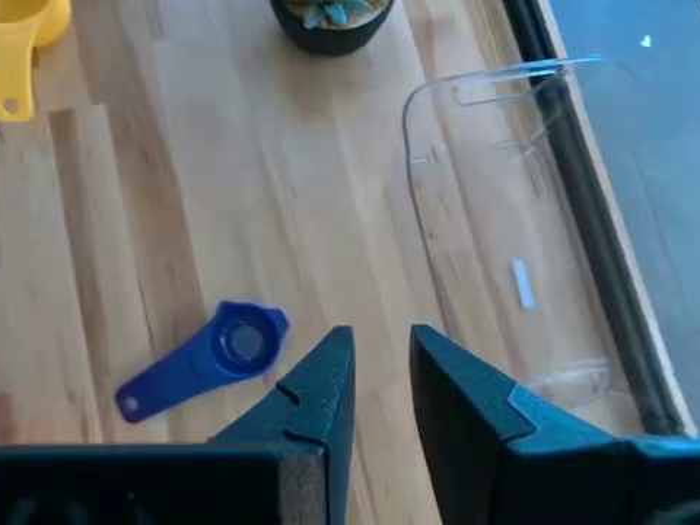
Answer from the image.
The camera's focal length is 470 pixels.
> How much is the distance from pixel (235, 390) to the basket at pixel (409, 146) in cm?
24.4 cm
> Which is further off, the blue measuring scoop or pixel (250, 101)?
pixel (250, 101)
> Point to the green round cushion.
not in frame
